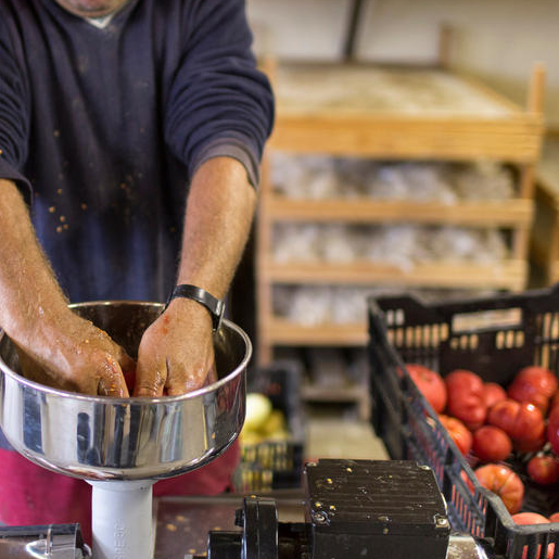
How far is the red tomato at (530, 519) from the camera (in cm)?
124.4
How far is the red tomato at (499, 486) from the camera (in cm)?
141.8
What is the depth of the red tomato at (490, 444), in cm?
157.8
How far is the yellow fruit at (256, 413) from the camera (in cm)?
263.9
